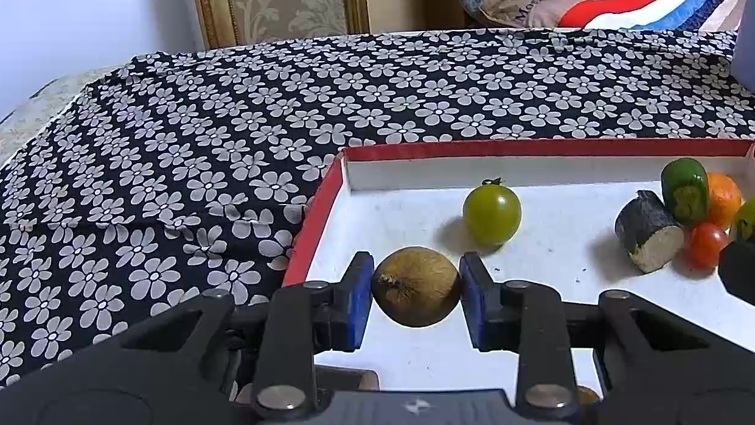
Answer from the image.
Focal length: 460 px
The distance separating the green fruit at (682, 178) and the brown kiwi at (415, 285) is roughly eighteen centimetres.
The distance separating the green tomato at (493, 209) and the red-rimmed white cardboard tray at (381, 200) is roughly eight centimetres.
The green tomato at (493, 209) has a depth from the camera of twenty-five centimetres.
